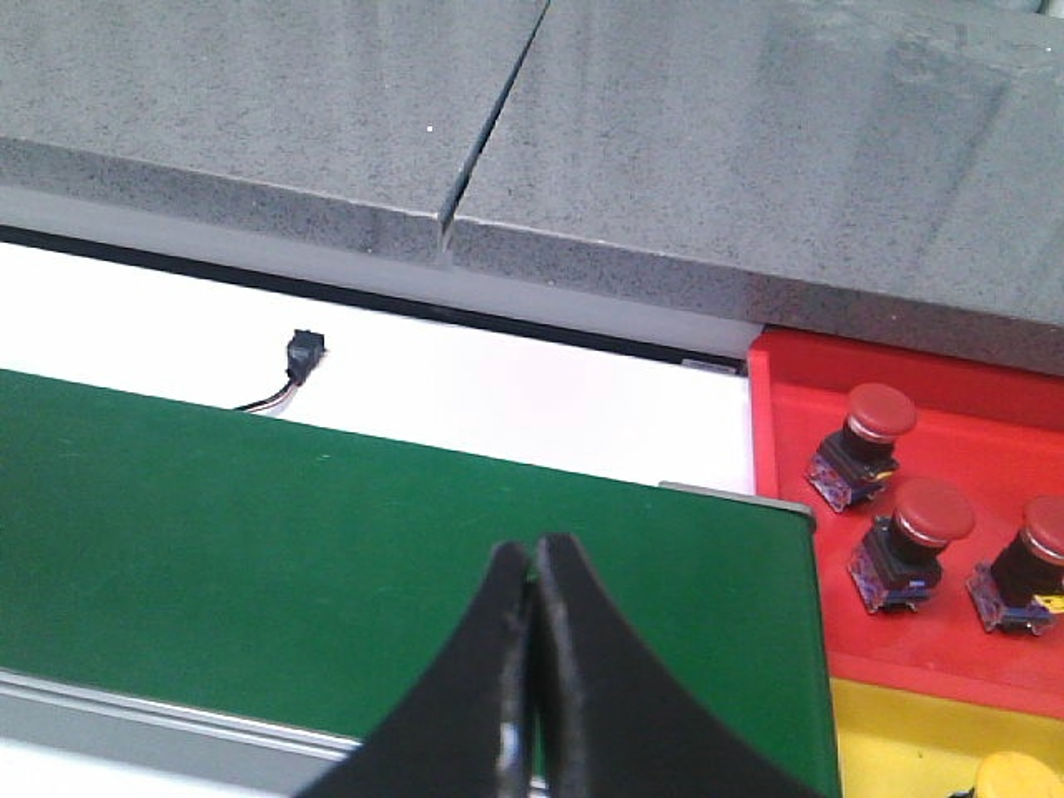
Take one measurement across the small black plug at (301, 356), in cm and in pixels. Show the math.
True size ≈ 3.5 cm
Opposite edges: (291, 378), (313, 333)
Size in the image = sqrt((313 - 291)^2 + (378 - 333)^2) = 50 px
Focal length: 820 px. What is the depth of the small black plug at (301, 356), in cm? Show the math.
Depth = focal length * true size / size in the image = 820 * 3.5 / 50 = 57.4 cm
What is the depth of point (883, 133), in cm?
67.3
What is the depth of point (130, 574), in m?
0.349
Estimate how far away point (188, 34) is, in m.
0.683
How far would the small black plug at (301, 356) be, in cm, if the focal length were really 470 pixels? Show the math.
Depth = focal length * true size / size in the image = 470 * 3.5 / 50 = 32.9 cm
